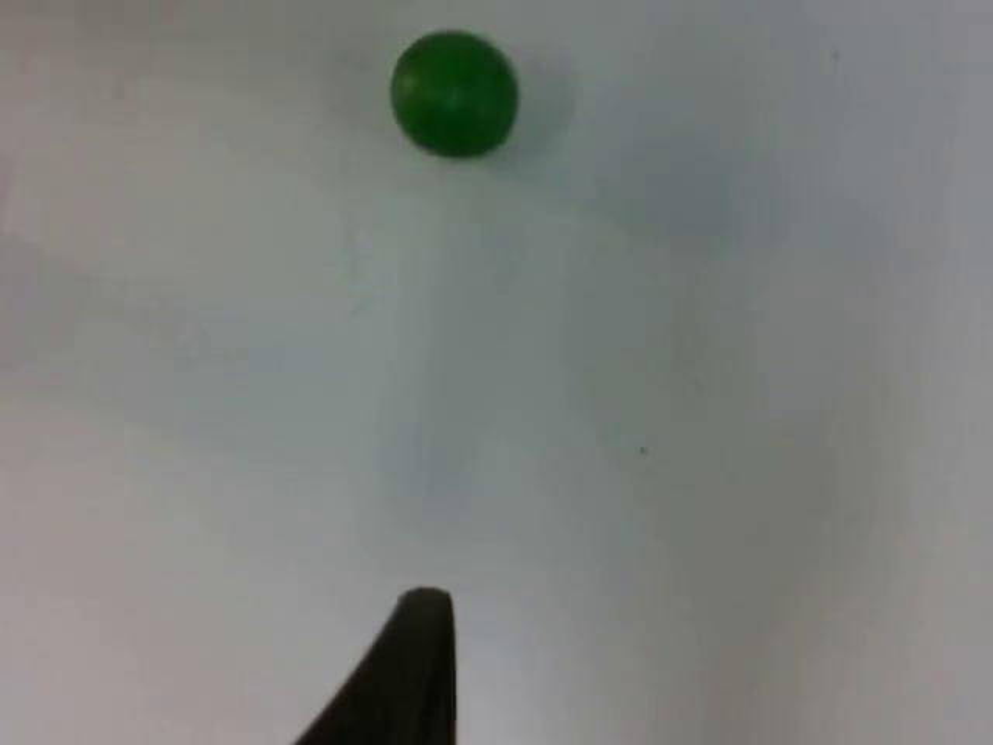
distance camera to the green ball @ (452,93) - 32.4 cm
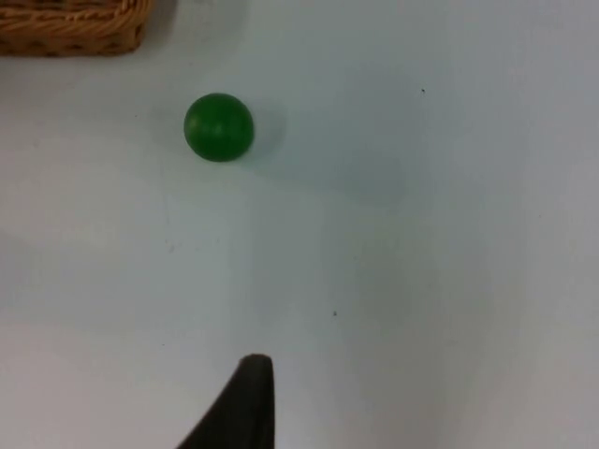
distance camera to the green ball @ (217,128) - 35.8 cm
